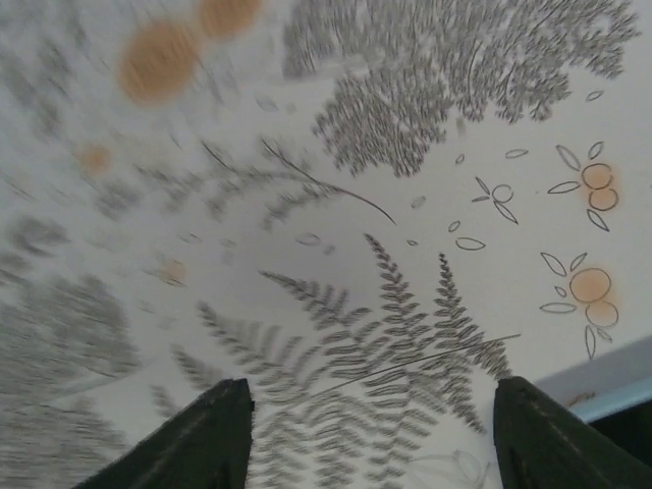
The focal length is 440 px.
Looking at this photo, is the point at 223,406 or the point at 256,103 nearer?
the point at 223,406

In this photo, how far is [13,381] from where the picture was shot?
0.201 metres

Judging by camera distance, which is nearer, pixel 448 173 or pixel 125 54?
pixel 448 173

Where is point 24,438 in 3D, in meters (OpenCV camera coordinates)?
(-0.126, 0.082, 0.196)

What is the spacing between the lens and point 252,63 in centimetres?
18.6

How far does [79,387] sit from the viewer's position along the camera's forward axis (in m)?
0.191

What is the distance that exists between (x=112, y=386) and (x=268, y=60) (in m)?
0.148

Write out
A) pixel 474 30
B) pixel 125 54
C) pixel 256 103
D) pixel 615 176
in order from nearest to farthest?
1. pixel 615 176
2. pixel 474 30
3. pixel 256 103
4. pixel 125 54

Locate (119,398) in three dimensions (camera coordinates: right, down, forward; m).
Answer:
(-0.083, 0.062, 0.185)

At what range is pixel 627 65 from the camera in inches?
5.60

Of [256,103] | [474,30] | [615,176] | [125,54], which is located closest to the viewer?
[615,176]

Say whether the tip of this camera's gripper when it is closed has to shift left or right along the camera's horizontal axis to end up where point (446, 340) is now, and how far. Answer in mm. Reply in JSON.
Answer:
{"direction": "right", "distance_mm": 32}

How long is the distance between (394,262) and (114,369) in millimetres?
123

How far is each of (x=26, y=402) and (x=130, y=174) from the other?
0.350 feet

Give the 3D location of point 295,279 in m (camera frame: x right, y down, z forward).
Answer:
(-0.011, 0.013, 0.169)

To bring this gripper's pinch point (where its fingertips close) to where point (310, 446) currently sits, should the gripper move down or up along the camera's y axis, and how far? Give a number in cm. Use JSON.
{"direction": "down", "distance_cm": 3.8}

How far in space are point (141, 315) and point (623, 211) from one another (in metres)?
0.185

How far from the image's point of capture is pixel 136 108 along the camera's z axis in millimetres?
201

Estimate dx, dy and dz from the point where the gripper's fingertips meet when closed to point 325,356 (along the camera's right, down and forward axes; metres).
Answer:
(-0.010, 0.006, 0.067)

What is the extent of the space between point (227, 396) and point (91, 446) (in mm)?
139

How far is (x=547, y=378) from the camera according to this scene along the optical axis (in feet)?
0.454

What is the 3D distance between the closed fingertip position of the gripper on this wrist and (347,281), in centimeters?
7.1

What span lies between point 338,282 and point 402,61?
0.088 metres

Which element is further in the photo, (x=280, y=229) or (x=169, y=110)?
(x=169, y=110)

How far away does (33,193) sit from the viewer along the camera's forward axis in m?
0.212

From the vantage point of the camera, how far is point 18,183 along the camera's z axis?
215 mm

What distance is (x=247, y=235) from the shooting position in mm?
177
